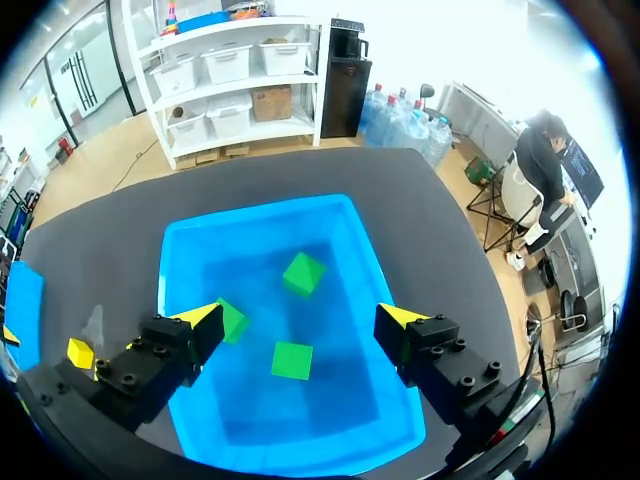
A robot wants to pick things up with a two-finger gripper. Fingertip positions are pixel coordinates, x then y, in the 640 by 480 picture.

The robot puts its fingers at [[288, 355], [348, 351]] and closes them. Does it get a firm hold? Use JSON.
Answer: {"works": false, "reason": "finger_hits_object"}

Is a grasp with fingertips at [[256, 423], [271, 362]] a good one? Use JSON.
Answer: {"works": false, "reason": "finger_hits_object"}

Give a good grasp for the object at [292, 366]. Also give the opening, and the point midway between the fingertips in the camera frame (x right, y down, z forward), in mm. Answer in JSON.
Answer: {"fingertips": [[264, 355], [321, 361]], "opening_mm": 52, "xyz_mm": [-13, 113, 165]}

